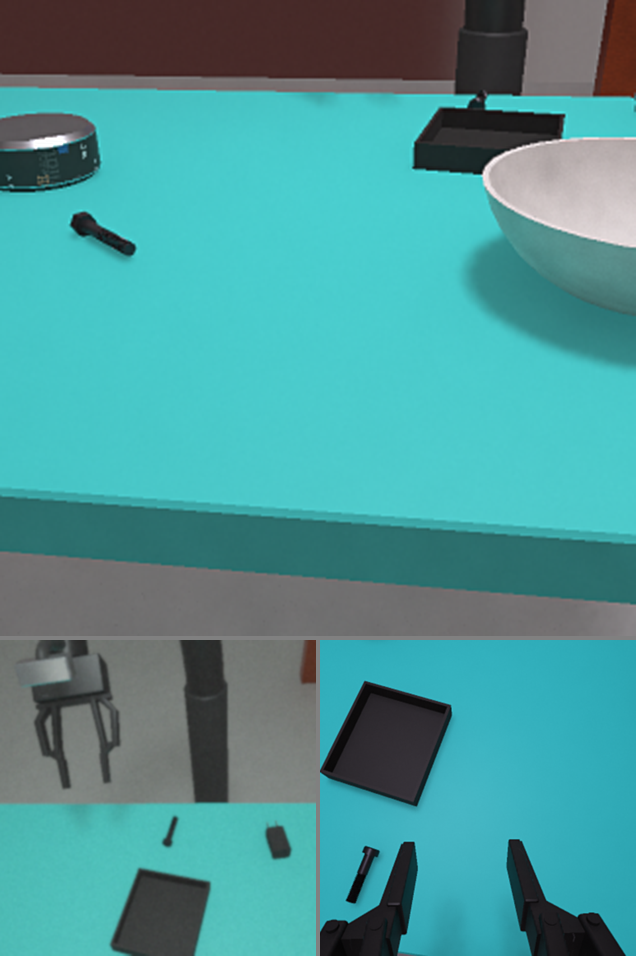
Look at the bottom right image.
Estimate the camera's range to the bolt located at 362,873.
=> 25.2 cm.
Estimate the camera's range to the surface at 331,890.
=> 25.8 cm.
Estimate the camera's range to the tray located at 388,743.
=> 29.8 cm.
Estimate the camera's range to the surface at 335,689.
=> 31.7 cm.
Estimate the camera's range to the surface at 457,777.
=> 29.3 cm.
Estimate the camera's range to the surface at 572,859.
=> 27.4 cm.
